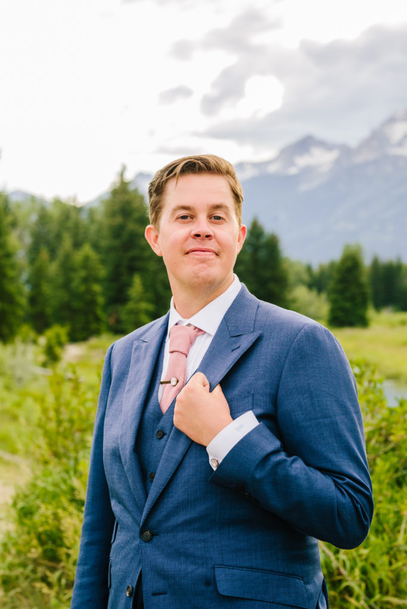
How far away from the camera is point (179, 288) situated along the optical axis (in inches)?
79.0

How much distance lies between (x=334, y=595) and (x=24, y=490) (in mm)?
3218

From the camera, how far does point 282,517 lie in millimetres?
1510

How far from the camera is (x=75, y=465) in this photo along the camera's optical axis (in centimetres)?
480

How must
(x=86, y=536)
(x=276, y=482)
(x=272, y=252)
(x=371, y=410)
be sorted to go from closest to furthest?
1. (x=276, y=482)
2. (x=86, y=536)
3. (x=371, y=410)
4. (x=272, y=252)

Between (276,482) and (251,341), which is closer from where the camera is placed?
(276,482)

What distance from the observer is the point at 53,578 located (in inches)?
149

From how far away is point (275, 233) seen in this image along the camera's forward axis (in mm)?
32969

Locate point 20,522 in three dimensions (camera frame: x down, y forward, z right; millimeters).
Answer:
(1989, 4457, -1666)

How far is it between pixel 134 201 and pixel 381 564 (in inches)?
1188

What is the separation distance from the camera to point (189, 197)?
1.91 meters

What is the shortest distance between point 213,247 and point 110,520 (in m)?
1.29

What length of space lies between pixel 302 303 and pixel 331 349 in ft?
165

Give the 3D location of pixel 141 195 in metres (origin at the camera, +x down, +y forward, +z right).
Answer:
(-7.25, 32.62, -4.13)

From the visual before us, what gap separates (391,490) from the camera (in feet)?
12.3

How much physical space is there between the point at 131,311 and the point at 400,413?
2419 centimetres

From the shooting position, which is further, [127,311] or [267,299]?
[267,299]

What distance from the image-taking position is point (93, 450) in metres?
2.21

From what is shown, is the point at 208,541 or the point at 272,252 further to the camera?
the point at 272,252

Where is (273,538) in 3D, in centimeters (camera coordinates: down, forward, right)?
(77, 160, 23)

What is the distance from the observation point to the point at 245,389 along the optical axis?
166 cm

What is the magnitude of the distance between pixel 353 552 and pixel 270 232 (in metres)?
31.2

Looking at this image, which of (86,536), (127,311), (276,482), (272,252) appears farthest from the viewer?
(272,252)
